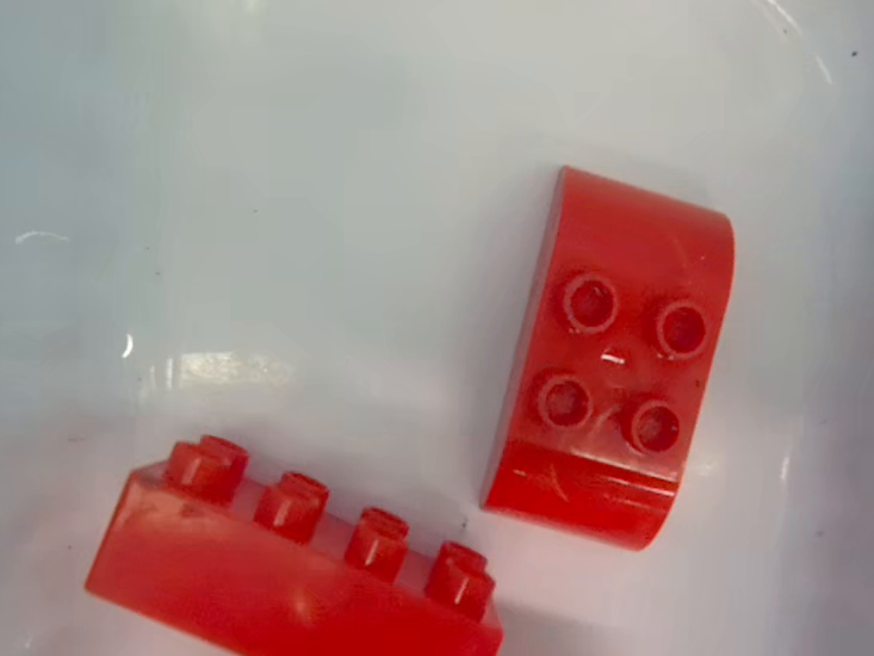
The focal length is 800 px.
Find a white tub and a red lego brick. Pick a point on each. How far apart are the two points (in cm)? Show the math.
White tub: at (218, 24), depth ≈ 14.6 cm
Red lego brick: at (631, 282), depth ≈ 13.8 cm
Offset across the image ≈ 8.6 cm
Depth offset = 14.6 − 13.8 = 0.8 cm
Total distance = √(offset across the image² + depth offset²) = √(8.6² + 0.8²) = 8.6 cm
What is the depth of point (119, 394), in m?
0.151
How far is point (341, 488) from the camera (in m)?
0.157
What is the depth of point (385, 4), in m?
0.147
